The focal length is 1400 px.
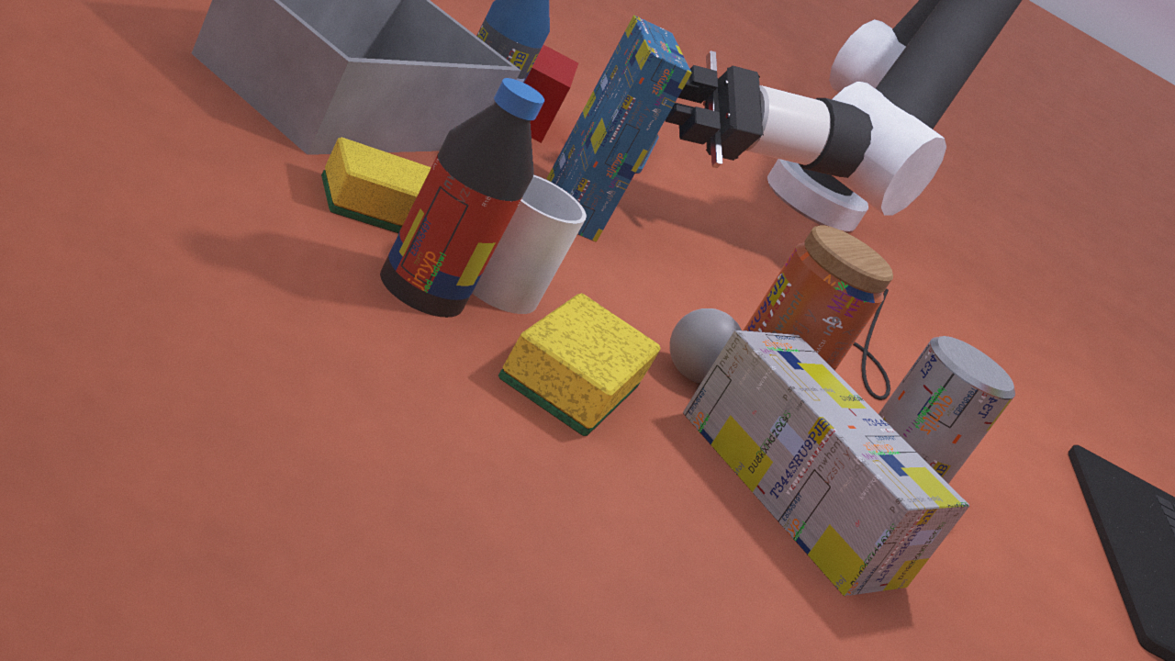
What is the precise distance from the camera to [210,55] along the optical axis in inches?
43.53

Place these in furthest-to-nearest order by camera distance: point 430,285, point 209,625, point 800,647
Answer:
point 430,285 → point 800,647 → point 209,625

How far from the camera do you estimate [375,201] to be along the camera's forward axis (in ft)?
3.30

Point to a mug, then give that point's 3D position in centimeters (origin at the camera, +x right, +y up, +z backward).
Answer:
[531, 248], at (-4.0, 5.8, -98.1)

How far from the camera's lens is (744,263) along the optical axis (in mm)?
1332

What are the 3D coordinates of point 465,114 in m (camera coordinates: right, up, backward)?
(-0.104, 0.184, -1.192)

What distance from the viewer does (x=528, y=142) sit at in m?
0.91

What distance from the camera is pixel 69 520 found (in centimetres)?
62.5

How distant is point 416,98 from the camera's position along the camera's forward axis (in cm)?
112.3

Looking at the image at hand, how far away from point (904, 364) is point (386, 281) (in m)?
0.57

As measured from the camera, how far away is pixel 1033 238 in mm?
2003

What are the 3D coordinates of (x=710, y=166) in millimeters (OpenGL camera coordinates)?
(135, 180, -1538)

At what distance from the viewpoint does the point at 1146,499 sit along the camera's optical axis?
1.28 m

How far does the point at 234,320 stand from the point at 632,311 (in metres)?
0.38

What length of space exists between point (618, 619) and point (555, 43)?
1.02 meters

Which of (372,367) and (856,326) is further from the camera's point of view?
(856,326)

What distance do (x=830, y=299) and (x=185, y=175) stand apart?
1.514 feet
